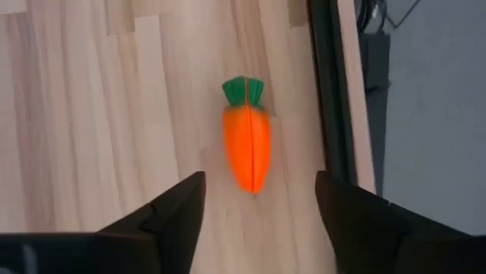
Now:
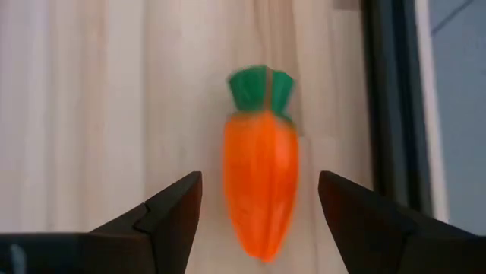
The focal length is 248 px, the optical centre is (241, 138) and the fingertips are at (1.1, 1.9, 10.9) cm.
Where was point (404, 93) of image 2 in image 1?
[336, 86]
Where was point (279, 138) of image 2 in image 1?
[256, 122]
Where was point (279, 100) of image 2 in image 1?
[255, 97]
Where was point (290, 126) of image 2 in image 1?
[263, 113]
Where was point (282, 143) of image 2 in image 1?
[257, 124]
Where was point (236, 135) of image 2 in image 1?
[230, 121]
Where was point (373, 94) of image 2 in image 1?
[318, 86]
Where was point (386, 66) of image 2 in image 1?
[324, 68]
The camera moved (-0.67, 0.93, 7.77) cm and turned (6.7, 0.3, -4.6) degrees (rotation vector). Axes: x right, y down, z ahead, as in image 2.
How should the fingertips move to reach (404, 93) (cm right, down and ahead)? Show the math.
Same point in image 1: (336, 86)
Lens distortion: small
Without the rotation = (336, 86) rotated by (-6.7, -0.3, 4.6) degrees = (336, 123)
Parallax in x = 336 - 404 = -68 px
Pixels from centre = 336 - 241 = 95 px
Depth = (focal length * move right - pixels from centre * move ahead) / parallax = (248 * (-0.67) - 95 * 7.77) / (-68) = (-166.16 - 738.15) / (-68) = -904.31 / (-68) = 13.3 cm
Right of the camera: about 8.9 cm
Down from the camera: about -2.5 cm
Offset = (right, down, depth) - fingertips = (8.9, -2.5, 13.3) - (1.1, 1.9, 10.9) = (7.8, -4.4, 2.4) cm
Would the fingertips close on that exact spot? no
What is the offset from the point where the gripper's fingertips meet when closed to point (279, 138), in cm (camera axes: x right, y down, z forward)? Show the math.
Same point in image 1: (256, 122)
Lens distortion: small
Without the rotation = (256, 122) rotated by (-6.7, -0.3, 4.6) degrees = (255, 152)
Parallax in x = 255 - 279 = -24 px
Pixels from centre = 255 - 241 = 14 px
Depth = (focal length * move right - pixels from centre * move ahead) / parallax = (248 * (-0.67) - 14 * 7.77) / (-24) = (-166.16 - 108.78) / (-24) = -274.94 / (-24) = 11.5 cm
Right of the camera = (x - centre x) * depth / focal length = (279 - 241) * 11.5 / 248 = 1.8 cm
Down from the camera = (y - centre y) * depth / focal length = (138 - 138) * 11.5 / 248 = 0.0 cm
Offset = (right, down, depth) - fingertips = (1.8, 0.0, 11.5) - (1.1, 1.9, 10.9) = (0.7, -1.9, 0.6) cm
Would the fingertips close on that exact spot? maybe
